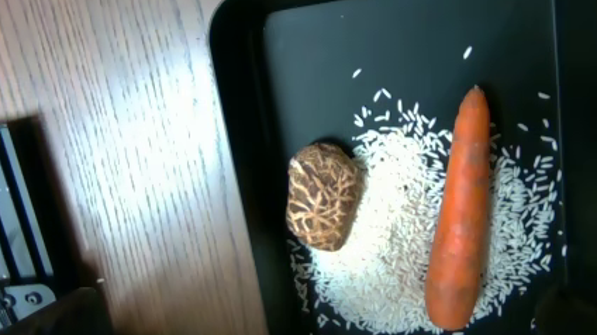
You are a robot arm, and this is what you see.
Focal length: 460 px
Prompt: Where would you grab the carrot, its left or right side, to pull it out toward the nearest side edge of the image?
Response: right

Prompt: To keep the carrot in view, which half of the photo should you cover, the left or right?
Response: left

